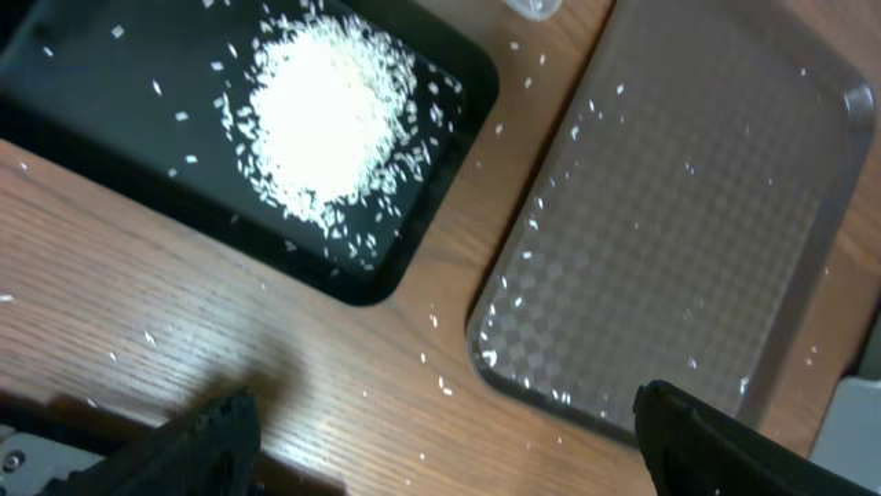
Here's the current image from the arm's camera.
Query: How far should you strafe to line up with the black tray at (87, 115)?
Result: 21.2 cm to the left
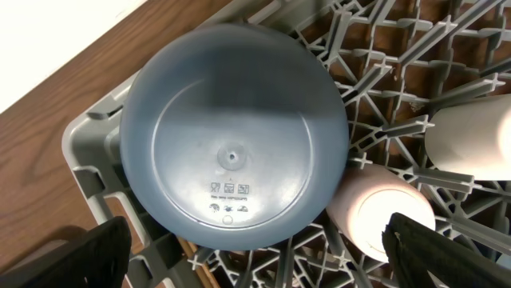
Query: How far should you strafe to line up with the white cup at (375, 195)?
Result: 8.4 cm to the right
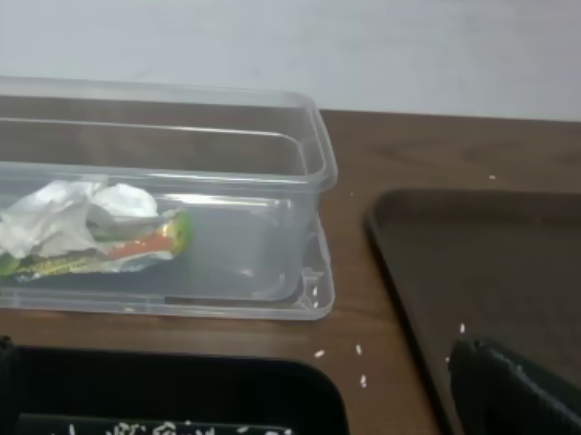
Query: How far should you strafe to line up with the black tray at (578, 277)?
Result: 25.1 cm to the right
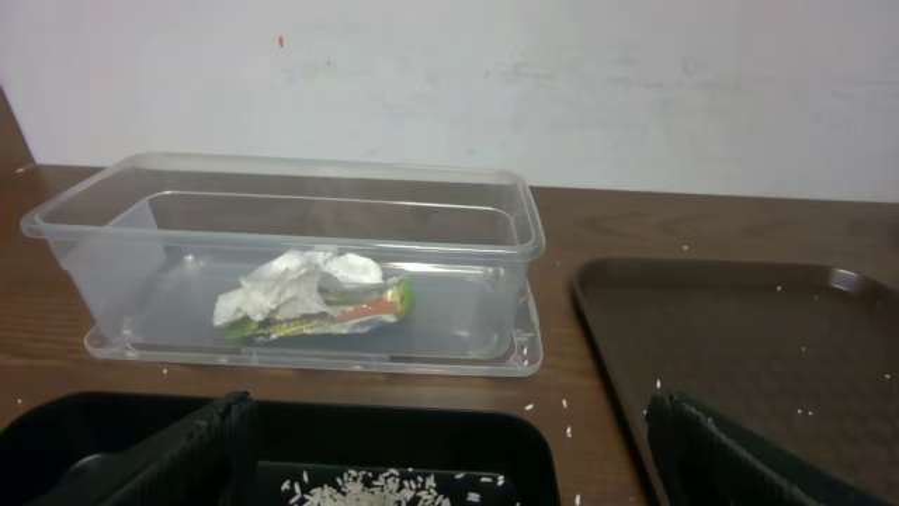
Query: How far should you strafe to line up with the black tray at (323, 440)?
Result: 7.1 cm to the left
